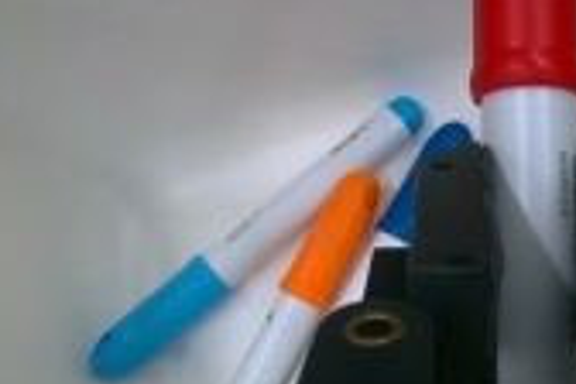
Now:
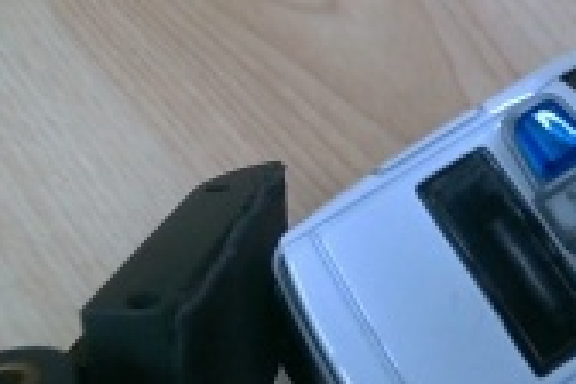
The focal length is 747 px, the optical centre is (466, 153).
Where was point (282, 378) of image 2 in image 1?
on the gripper
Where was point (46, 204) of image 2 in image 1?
out of view
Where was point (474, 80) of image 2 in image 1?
out of view
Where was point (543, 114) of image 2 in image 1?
out of view
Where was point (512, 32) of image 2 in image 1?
out of view
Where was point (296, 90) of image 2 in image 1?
out of view
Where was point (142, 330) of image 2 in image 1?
on the gripper
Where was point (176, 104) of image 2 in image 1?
out of view
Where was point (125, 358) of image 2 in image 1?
on the gripper
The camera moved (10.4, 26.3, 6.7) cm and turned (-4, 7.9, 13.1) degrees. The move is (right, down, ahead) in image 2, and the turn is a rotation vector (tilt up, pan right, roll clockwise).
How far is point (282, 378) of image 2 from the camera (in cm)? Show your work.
In image 1: it moves with the camera, so can't triangulate
Depth ≈ 10.1 cm
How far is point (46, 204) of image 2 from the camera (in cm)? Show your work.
In image 1: out of view, so can't triangulate
Depth ≈ 11.5 cm
